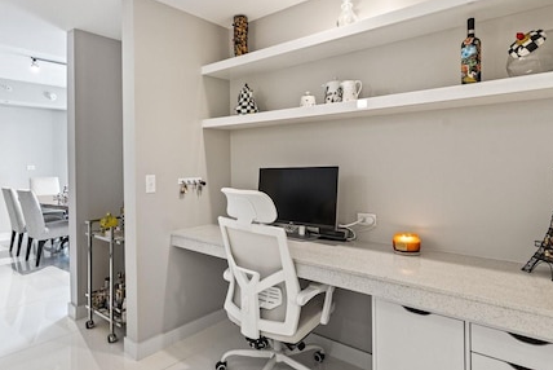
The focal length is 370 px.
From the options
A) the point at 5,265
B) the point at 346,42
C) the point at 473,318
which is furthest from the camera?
the point at 5,265

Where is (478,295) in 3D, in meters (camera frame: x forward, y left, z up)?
(1.51, -0.75, -0.41)

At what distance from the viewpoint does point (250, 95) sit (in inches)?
108

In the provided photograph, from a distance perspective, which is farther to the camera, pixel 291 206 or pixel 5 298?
pixel 5 298

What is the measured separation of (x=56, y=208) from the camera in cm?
525

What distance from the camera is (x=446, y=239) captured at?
214 centimetres

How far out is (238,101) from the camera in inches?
112

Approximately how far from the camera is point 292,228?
259cm

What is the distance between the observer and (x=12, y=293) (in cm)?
352

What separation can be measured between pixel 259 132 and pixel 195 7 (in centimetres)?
105

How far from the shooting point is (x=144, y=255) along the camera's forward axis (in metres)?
2.45

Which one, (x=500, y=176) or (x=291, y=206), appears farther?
(x=291, y=206)

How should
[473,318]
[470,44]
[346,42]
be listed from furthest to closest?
[346,42]
[470,44]
[473,318]

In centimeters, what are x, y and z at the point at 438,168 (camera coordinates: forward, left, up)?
(215, -88, 9)

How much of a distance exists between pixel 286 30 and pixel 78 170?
6.74ft

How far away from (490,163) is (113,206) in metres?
2.90

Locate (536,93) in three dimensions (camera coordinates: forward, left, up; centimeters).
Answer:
(173, -112, 40)

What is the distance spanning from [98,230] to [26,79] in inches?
172

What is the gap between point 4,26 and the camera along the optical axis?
2742 millimetres

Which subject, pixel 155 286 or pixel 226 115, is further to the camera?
pixel 226 115

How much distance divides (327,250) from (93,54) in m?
2.58

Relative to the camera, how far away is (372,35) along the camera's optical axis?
2117mm

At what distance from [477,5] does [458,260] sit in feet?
4.05
